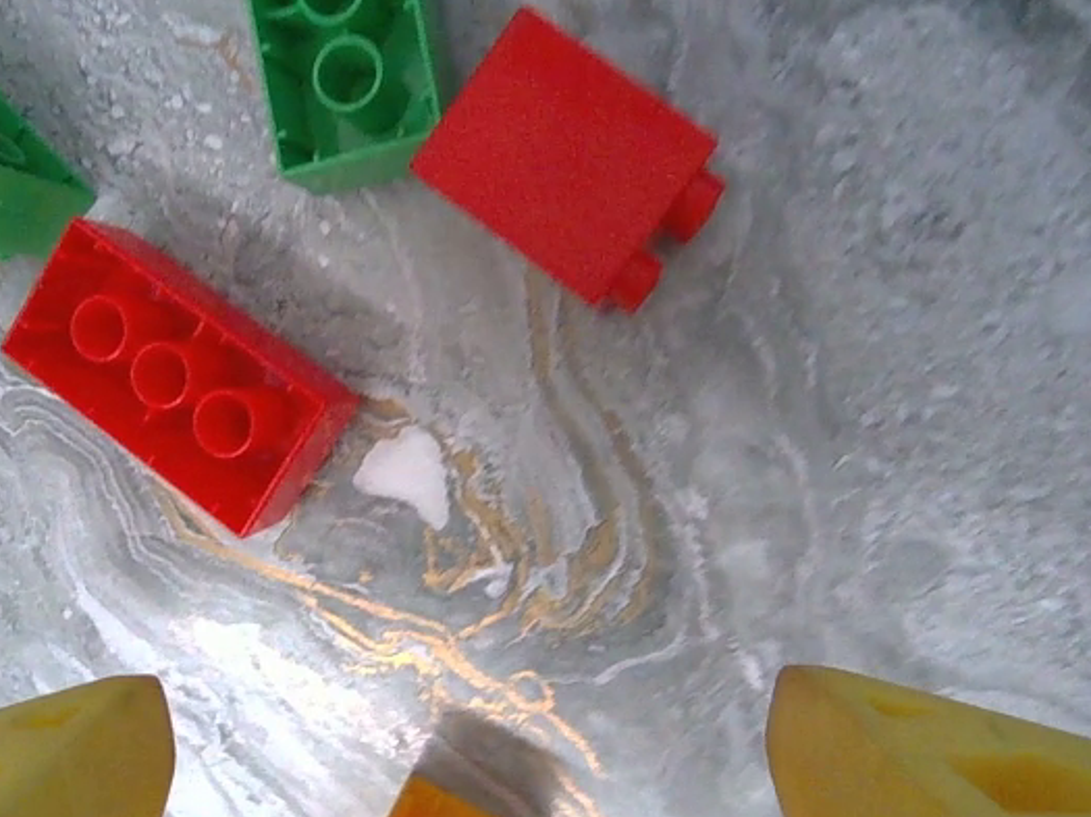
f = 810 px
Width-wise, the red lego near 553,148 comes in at 3.1cm.
